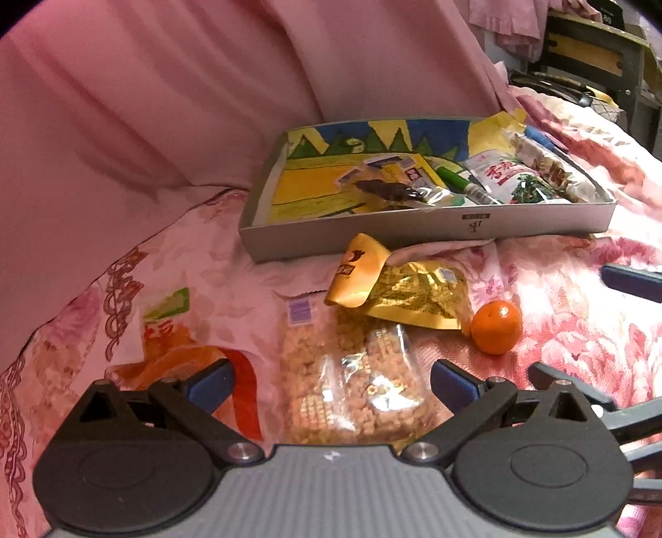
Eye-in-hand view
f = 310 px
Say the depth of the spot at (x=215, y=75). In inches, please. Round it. Close to 12 in.
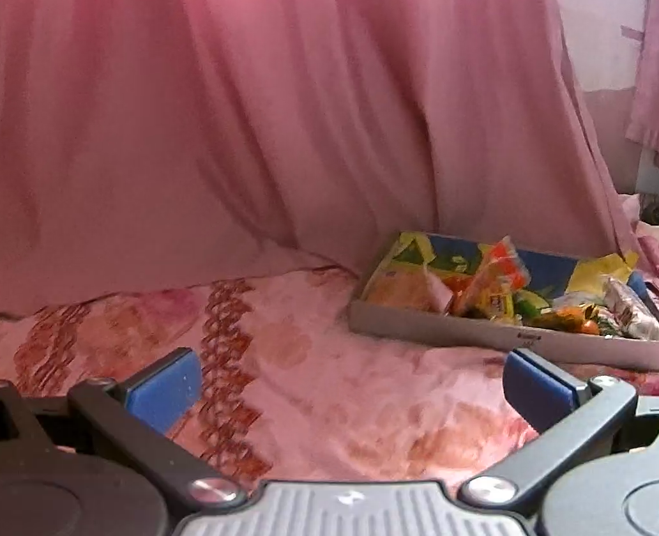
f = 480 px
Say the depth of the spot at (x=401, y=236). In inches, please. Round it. Close to 27 in.
